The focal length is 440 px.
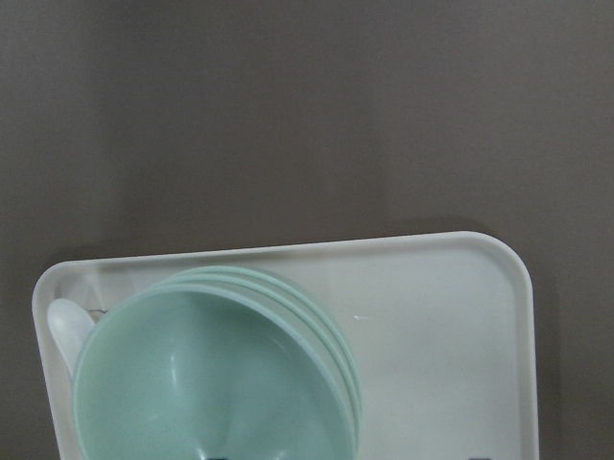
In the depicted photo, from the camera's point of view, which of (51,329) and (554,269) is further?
(51,329)

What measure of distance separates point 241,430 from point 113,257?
136 millimetres

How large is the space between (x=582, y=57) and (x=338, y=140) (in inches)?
5.07

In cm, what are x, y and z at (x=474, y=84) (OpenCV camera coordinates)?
(8.7, -7.5, 23.2)

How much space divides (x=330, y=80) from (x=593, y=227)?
0.523 feet

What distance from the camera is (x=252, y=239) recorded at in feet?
0.877

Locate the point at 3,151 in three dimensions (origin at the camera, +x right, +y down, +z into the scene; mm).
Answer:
(-204, -51, 295)

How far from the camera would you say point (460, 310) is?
24.6 centimetres

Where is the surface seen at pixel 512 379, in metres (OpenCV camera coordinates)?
(0.113, 0.083, 0.245)

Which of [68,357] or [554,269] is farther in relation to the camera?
[68,357]

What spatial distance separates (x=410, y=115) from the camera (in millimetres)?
241

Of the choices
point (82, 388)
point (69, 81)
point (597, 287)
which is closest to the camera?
point (82, 388)

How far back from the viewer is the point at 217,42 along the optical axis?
0.842 feet

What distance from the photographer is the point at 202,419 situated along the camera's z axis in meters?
0.249

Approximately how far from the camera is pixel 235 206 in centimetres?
26.7

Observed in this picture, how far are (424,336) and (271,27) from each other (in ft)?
0.641

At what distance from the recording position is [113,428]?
21.9 cm

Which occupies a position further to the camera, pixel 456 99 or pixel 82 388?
pixel 456 99

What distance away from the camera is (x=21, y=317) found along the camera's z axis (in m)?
0.310

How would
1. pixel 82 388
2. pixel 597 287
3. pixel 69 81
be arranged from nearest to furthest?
pixel 82 388 < pixel 597 287 < pixel 69 81

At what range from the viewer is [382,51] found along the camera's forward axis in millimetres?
239

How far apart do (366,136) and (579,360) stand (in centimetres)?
16.8

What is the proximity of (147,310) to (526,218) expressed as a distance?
20.0cm
